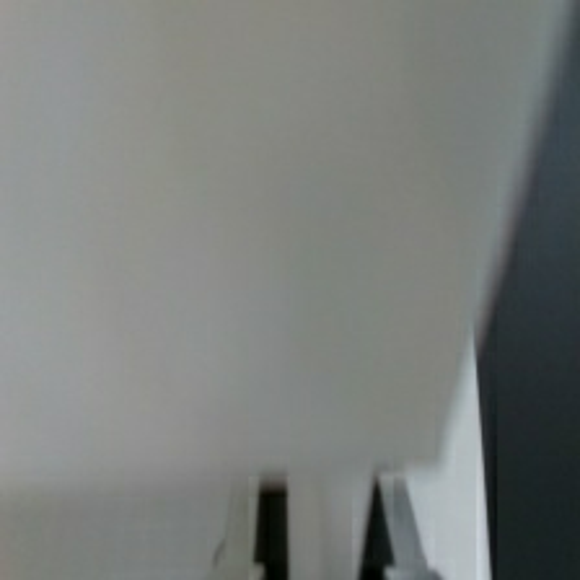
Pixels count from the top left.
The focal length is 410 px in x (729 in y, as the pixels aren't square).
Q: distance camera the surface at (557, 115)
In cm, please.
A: 16.5 cm
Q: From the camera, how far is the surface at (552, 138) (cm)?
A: 16.3 cm
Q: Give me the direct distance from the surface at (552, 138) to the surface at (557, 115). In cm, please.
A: 0.7 cm
